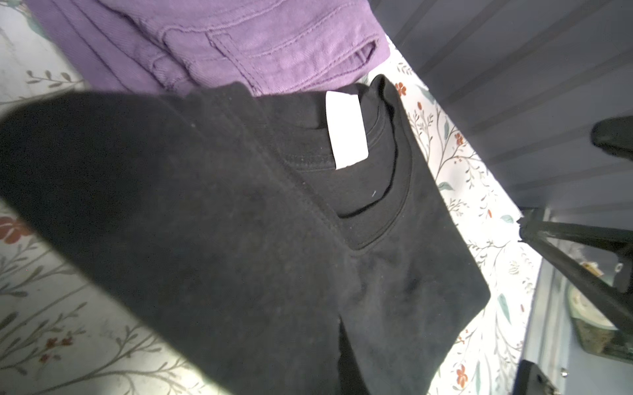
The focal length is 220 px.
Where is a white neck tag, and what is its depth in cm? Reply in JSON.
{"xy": [348, 139], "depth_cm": 18.6}
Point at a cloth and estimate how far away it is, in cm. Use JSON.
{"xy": [165, 44], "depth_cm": 12.9}
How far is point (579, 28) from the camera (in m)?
0.21
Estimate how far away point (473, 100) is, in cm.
31.0
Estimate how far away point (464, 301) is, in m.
0.21
